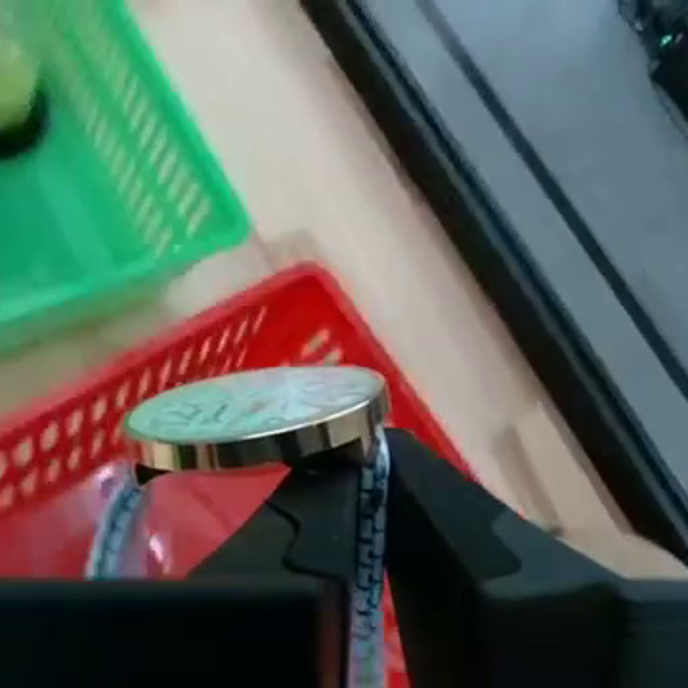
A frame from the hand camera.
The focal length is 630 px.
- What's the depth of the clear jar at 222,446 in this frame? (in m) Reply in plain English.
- In this image, the depth of the clear jar at 222,446 is roughly 0.078 meters.
